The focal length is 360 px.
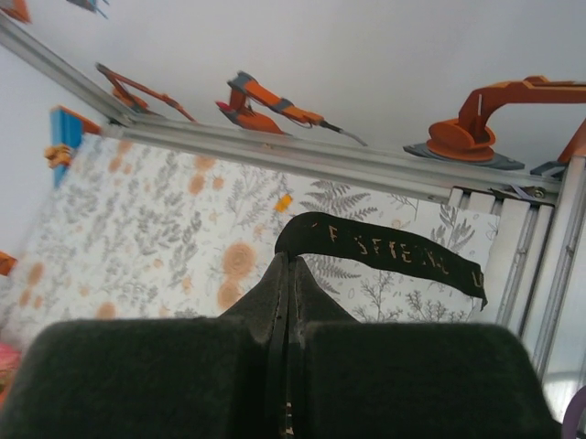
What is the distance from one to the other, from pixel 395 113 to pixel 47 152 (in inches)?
23.99

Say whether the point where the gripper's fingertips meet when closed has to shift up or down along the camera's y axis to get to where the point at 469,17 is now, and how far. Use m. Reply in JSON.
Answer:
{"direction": "up", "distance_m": 0.151}

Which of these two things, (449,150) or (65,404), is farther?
(449,150)

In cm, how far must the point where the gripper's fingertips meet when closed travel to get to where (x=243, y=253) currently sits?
28.9

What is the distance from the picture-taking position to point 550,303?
0.29 metres

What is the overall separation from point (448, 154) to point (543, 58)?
6.25 inches

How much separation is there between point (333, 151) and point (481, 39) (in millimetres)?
228

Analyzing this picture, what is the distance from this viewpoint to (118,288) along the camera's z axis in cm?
49.9

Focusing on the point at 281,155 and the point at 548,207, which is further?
the point at 281,155

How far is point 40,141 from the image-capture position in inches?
24.64

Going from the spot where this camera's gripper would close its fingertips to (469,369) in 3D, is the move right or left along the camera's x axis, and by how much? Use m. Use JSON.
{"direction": "right", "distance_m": 0.017}

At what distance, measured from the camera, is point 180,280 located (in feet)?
1.50

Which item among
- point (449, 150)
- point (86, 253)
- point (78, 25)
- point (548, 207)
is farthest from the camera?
point (86, 253)

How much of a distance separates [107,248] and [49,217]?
0.19 meters

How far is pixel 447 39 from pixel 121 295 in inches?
18.97

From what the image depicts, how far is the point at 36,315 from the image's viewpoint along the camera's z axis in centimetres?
55.5

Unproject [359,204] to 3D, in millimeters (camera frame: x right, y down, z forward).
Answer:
(70, -15, 389)

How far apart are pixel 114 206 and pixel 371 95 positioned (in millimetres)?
431

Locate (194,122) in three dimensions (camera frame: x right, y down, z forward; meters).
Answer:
(-0.172, -0.165, 0.617)

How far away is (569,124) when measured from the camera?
0.939 ft

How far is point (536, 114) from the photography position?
0.948 feet

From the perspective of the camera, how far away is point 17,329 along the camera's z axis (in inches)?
22.10

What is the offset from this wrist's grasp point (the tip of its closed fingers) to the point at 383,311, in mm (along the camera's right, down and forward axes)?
(85, 69, 190)

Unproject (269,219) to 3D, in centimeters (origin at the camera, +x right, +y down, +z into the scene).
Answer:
(-3.0, 0.2, 43.2)

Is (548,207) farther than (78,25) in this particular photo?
No

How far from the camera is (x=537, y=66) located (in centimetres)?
24.7

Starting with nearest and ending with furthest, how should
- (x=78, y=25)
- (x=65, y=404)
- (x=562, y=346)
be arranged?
1. (x=65, y=404)
2. (x=562, y=346)
3. (x=78, y=25)
